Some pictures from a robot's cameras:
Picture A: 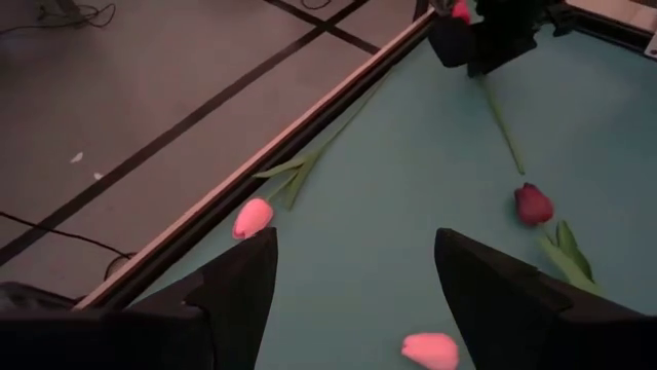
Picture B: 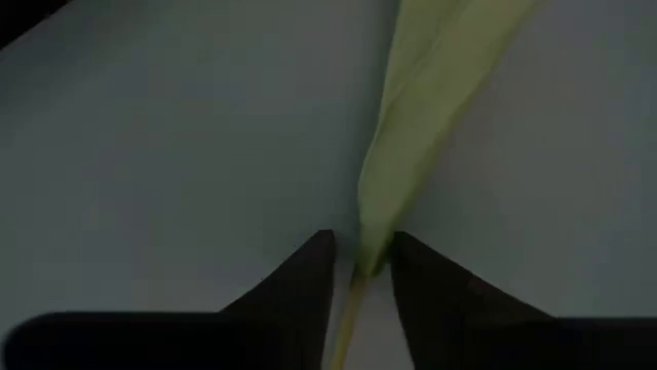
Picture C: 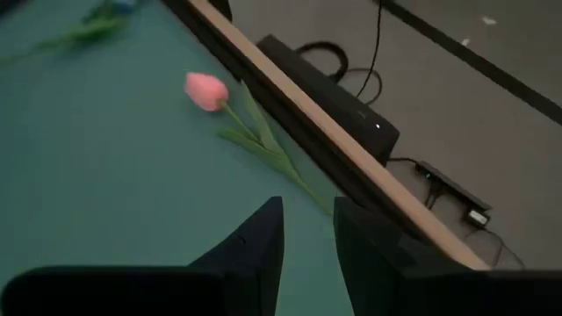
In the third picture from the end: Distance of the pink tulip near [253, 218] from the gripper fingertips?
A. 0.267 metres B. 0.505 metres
A.

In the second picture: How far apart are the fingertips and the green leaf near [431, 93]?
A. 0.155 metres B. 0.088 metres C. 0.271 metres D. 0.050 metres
D.

